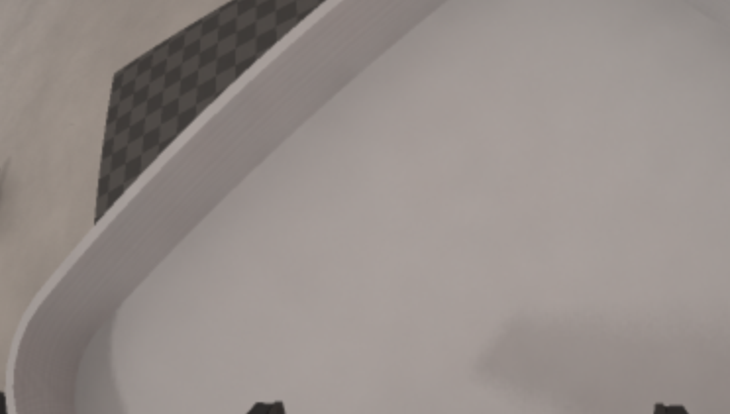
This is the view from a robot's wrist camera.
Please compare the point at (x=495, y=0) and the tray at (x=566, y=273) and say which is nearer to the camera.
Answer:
The tray at (x=566, y=273) is nearer.
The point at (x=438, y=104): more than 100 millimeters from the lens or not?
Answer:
Yes
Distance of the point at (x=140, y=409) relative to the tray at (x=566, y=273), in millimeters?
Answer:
Best guess: 160 millimeters.
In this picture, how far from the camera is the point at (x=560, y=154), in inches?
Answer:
Its depth is about 7.2 inches.
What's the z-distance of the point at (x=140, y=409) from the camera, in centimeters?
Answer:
The depth is 22.1 centimeters.
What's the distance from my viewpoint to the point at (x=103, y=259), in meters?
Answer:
Somewhere near 0.230 meters.
